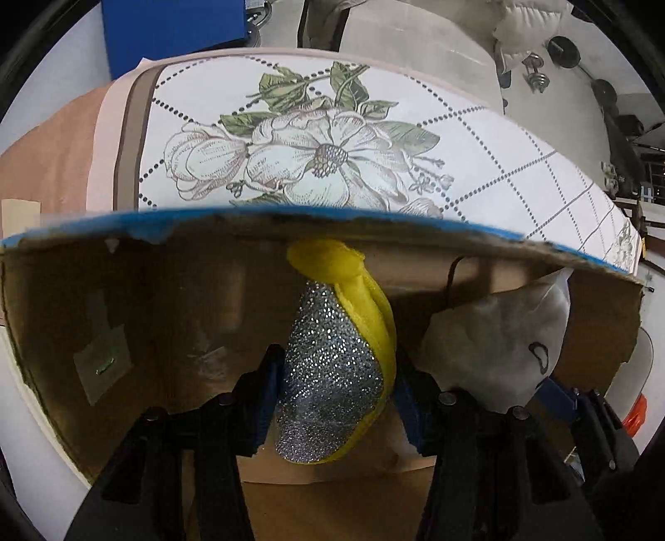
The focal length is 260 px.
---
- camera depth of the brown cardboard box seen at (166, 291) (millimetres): 132
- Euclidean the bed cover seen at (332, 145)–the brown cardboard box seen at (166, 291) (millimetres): 131
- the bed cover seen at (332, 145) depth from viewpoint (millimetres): 129
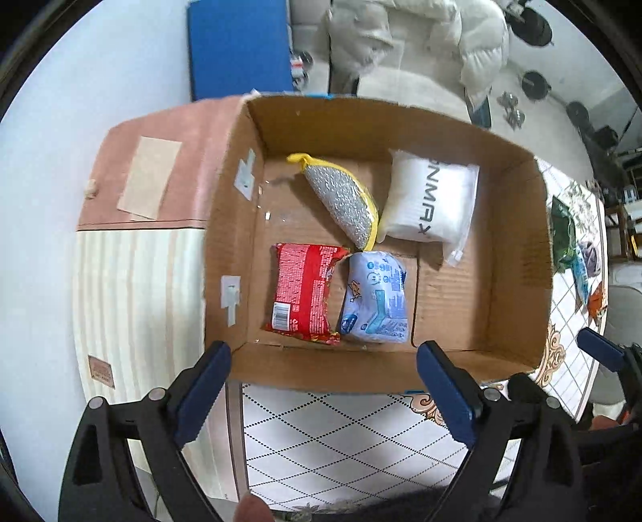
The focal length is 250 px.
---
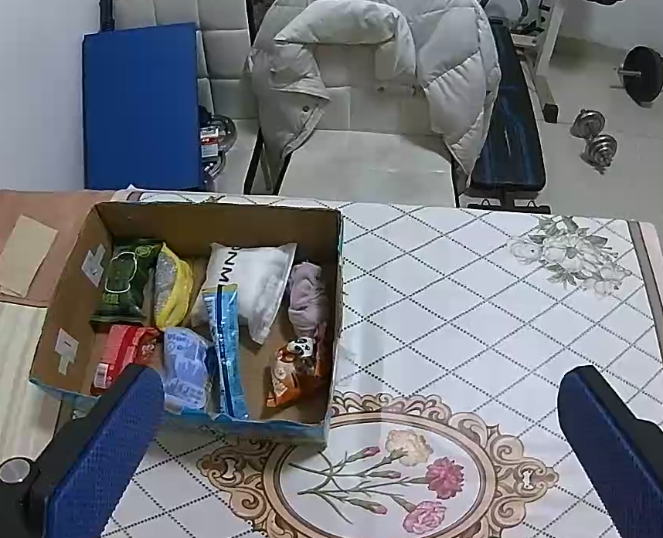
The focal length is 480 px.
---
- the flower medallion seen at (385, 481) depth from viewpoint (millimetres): 478
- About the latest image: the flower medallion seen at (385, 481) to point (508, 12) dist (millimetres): 2119
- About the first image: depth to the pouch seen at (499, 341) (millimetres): 94
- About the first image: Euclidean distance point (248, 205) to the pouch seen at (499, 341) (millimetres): 143
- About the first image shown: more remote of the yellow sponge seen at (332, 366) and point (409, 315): point (409, 315)
